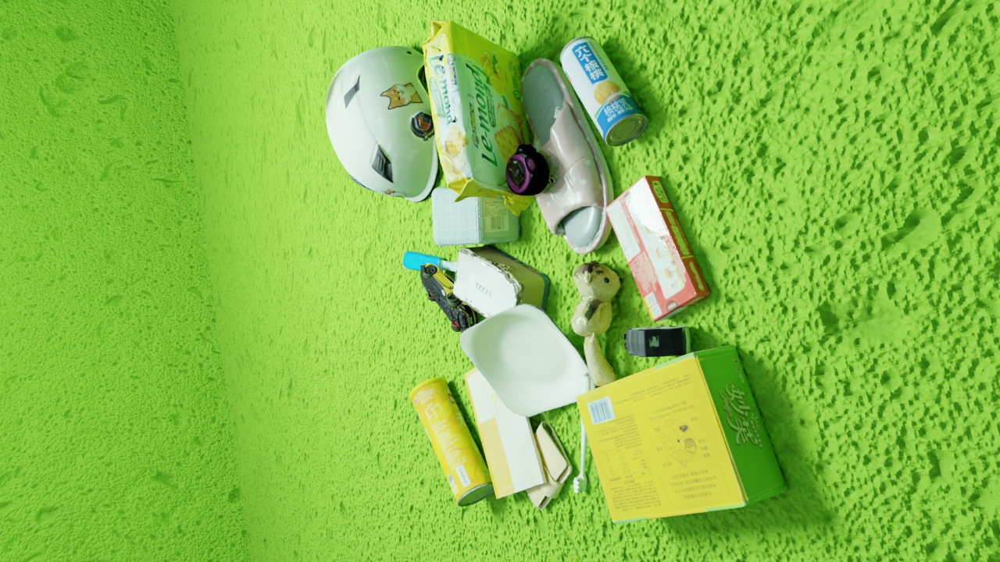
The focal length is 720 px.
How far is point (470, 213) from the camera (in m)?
1.02
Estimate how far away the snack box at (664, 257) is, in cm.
81.8
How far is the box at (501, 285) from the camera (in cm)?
106.6
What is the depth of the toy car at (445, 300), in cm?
119.4
